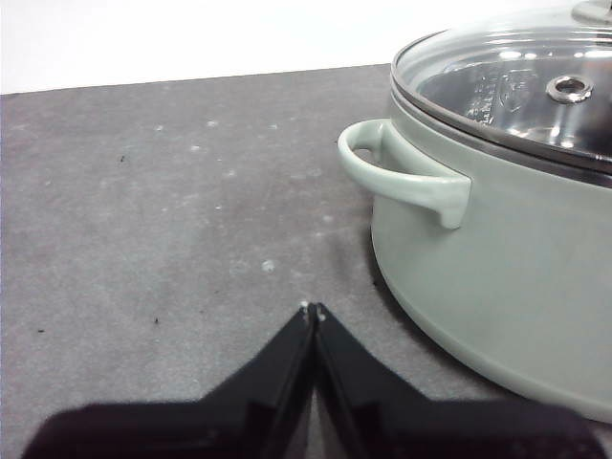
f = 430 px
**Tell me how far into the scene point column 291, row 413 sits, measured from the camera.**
0.089 m, roughly.

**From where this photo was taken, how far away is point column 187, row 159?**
Approximately 0.473 m.

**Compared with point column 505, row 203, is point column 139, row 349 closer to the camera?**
no

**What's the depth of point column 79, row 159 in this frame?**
It's roughly 0.480 m from the lens.

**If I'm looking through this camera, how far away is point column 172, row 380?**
0.247 m, roughly.

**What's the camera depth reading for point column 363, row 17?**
0.709 m.

